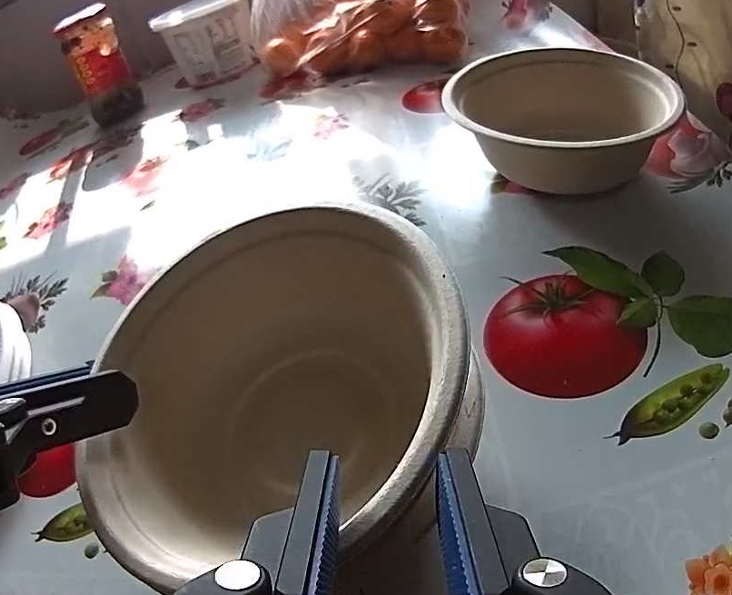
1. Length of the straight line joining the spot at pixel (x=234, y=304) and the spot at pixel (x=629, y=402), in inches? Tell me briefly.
~6.0 inches
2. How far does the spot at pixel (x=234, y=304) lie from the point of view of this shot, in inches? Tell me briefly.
It's roughly 7.9 inches from the lens.
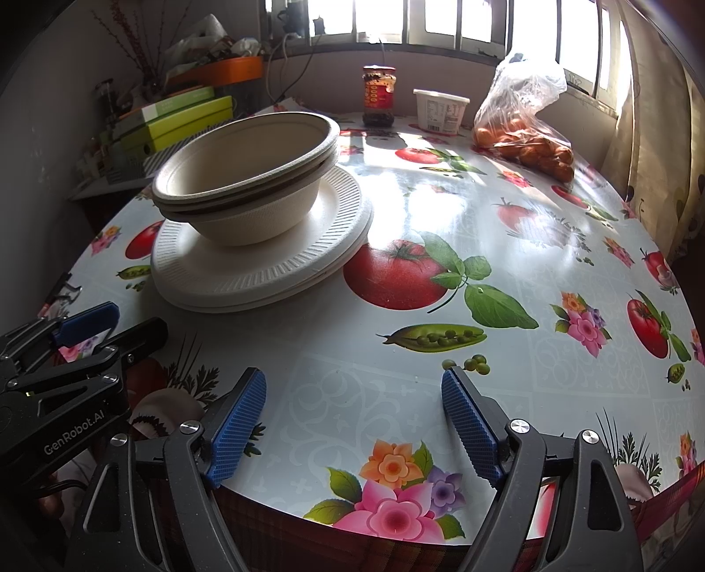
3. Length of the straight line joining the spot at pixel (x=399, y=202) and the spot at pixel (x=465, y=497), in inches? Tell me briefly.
~9.1 inches
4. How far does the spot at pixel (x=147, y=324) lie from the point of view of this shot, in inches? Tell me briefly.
It's roughly 4.8 inches from the lens.
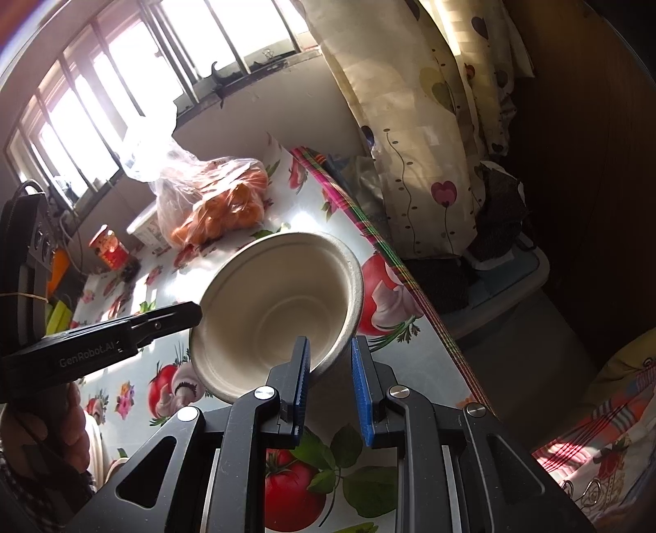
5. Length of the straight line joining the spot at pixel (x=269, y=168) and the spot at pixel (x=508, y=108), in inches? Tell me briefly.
~26.4 inches
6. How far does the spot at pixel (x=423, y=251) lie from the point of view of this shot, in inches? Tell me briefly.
It's roughly 16.6 inches from the lens.
